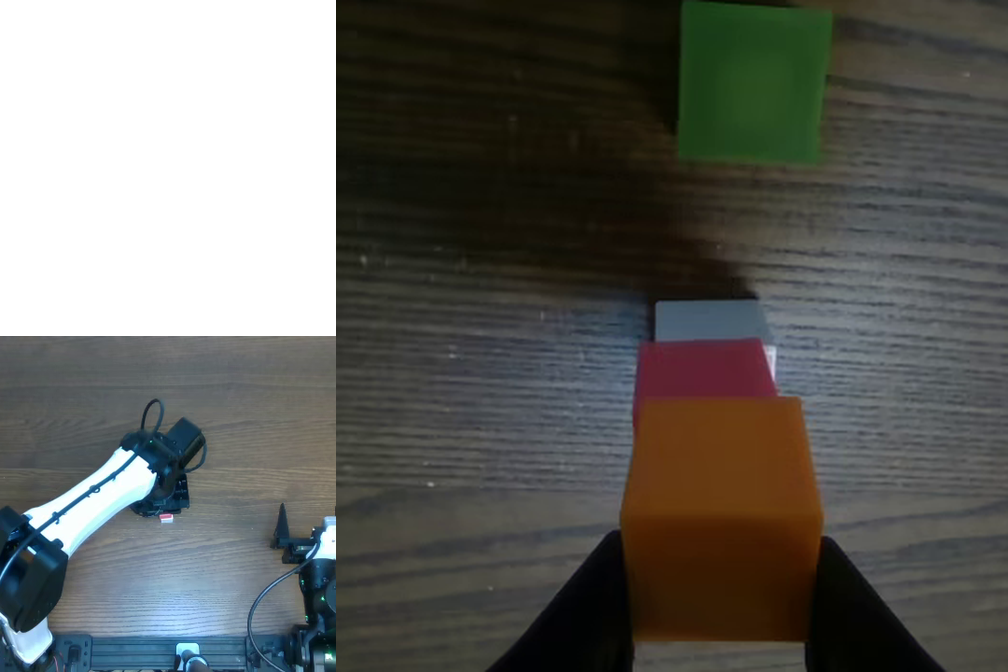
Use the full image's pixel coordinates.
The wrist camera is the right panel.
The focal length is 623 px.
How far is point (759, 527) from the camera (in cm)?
8.2
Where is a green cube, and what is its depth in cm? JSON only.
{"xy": [754, 81], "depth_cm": 10.7}
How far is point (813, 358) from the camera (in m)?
0.164
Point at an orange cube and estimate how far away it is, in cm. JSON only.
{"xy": [722, 485], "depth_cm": 8.6}
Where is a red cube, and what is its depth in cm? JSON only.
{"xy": [702, 372], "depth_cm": 11.8}
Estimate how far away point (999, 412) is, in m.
0.176
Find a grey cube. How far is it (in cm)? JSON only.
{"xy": [709, 322], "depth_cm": 14.7}
